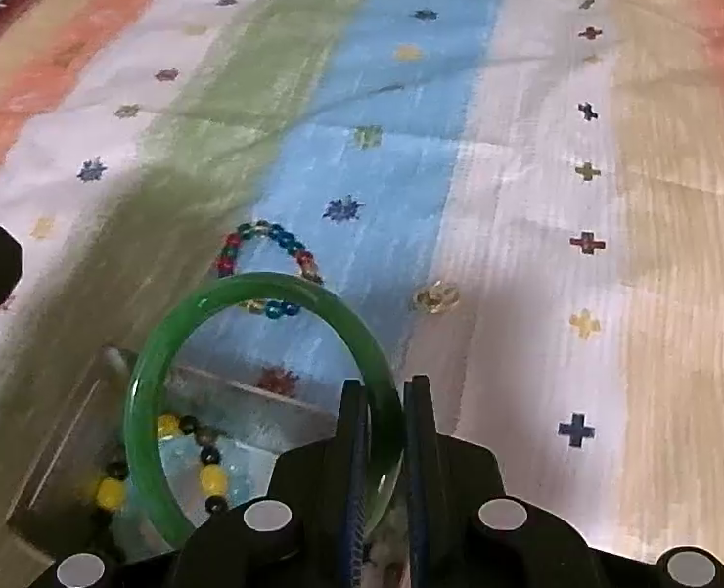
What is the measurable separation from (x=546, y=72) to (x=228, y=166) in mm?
234

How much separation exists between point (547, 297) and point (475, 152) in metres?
0.114

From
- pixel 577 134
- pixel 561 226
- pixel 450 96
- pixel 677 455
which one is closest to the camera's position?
pixel 677 455

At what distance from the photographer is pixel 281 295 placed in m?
0.137

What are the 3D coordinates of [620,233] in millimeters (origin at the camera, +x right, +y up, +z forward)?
(146, 33, 317)

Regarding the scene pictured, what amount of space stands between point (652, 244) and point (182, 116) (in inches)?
12.86

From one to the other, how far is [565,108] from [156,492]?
1.171 ft

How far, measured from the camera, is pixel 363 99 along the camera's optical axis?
0.400m

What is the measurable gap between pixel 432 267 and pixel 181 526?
220 mm

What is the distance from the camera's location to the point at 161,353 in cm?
13.6

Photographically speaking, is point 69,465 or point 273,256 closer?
point 69,465

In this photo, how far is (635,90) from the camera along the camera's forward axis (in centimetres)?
39.0

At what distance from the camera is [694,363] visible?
268 millimetres

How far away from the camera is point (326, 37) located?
1.495 ft

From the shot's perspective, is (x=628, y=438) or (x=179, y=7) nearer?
(x=628, y=438)

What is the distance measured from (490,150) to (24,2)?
1.928 ft

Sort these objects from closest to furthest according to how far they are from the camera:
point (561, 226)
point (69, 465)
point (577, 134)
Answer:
point (69, 465)
point (561, 226)
point (577, 134)

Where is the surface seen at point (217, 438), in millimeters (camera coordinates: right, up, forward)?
(-65, -65, 259)

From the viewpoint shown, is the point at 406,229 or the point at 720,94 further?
the point at 720,94

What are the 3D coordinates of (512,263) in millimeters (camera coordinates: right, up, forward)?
(79, 16, 312)

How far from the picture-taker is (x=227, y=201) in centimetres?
35.9

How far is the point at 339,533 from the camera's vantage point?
7.9 centimetres

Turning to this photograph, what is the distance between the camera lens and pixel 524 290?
0.301 metres
